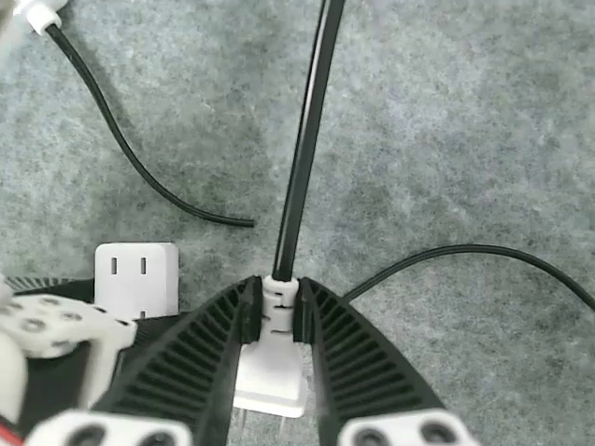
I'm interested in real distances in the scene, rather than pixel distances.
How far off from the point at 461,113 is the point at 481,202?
0.132ft

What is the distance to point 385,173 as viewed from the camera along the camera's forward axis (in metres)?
0.188

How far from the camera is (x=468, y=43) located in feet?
0.607

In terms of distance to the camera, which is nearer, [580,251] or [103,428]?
[103,428]

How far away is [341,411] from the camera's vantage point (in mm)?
83

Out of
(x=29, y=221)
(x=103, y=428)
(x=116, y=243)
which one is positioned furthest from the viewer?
(x=29, y=221)

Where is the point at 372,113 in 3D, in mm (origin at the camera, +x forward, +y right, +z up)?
(188, 33, 49)

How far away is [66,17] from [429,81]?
0.551ft

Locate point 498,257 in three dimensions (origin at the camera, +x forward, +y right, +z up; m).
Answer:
(0.186, 0.089, -0.015)

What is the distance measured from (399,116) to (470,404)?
13.3 centimetres

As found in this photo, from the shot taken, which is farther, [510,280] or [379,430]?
[510,280]

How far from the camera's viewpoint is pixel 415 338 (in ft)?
0.619

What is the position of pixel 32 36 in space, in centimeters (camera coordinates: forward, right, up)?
(19.7, -12.3, 8.6)

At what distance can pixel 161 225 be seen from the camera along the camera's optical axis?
194mm

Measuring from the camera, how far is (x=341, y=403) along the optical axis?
84 mm

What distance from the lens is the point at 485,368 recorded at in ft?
0.614

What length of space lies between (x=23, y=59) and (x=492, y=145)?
0.217 metres

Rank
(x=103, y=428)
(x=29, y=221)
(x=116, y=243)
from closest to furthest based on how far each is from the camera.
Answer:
(x=103, y=428)
(x=116, y=243)
(x=29, y=221)

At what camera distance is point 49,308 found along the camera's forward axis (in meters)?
0.118

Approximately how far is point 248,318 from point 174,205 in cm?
9.6

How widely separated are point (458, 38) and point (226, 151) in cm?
11.4

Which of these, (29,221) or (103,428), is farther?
(29,221)

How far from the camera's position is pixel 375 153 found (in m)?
0.188
